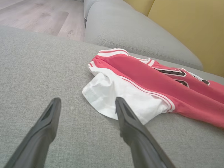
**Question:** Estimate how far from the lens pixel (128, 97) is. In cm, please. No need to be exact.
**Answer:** Roughly 19 cm from the viewpoint.

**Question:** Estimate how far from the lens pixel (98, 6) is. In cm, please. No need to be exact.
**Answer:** Roughly 116 cm from the viewpoint.

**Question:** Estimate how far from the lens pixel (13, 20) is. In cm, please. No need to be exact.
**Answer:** Roughly 123 cm from the viewpoint.

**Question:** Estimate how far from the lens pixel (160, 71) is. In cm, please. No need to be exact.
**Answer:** Roughly 25 cm from the viewpoint.

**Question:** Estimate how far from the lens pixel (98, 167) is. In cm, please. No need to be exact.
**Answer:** Roughly 14 cm from the viewpoint.

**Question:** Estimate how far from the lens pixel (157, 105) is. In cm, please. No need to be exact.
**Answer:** Roughly 21 cm from the viewpoint.

